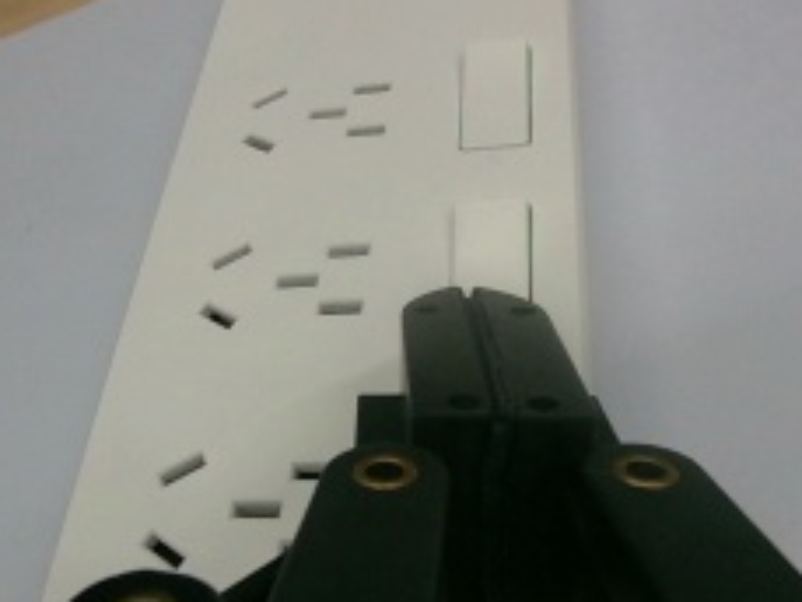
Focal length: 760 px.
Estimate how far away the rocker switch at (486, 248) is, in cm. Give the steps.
True span: about 1.4 cm
Endpoints: (453, 248), (530, 248)
Span in the image = 530 - 453 = 77 px
Distance from the camera = focal length * true span / span in the image = 760 * 1.4 / 77 = 13.8 cm
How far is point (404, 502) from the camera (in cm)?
7.3
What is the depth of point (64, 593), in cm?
11.9
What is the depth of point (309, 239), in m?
0.149
